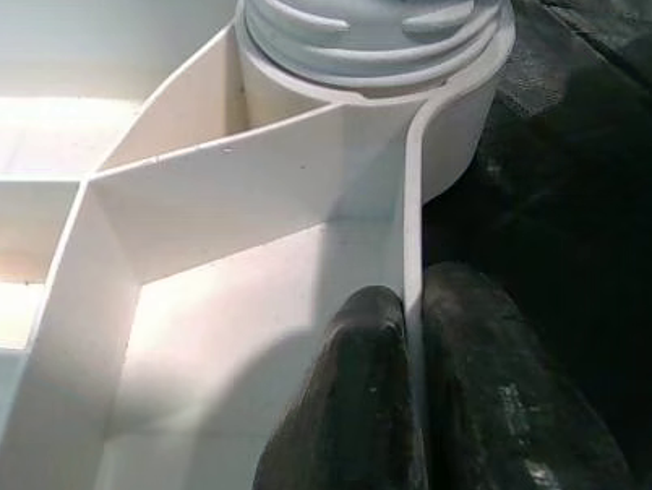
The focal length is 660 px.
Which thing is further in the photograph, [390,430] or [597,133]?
[597,133]

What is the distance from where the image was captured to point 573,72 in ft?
0.573

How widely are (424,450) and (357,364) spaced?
1.1cm

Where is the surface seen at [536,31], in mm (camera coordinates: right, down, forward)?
(59, -60, 182)

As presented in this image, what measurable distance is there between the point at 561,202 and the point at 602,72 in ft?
0.161

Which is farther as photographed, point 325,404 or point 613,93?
point 613,93

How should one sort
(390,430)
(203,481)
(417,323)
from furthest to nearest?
(203,481), (417,323), (390,430)

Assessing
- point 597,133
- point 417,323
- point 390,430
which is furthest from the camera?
point 597,133

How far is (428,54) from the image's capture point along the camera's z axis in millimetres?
117

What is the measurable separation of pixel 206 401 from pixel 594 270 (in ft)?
0.281

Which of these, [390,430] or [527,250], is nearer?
[390,430]

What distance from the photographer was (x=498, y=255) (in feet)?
0.467

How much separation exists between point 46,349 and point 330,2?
2.99 inches

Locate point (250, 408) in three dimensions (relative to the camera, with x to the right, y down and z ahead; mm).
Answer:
(-15, 33, 135)

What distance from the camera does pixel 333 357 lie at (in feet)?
0.234

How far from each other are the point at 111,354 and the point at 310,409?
0.084 m

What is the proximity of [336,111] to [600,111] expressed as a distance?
79mm

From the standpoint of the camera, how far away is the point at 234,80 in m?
0.166

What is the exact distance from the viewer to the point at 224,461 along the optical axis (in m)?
0.129

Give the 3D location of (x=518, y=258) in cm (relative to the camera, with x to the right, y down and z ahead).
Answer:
(4.2, 0.3, 14.2)

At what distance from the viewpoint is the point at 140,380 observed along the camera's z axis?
141 mm

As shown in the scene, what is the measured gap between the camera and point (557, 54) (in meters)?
0.178

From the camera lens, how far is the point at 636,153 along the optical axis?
0.158 m
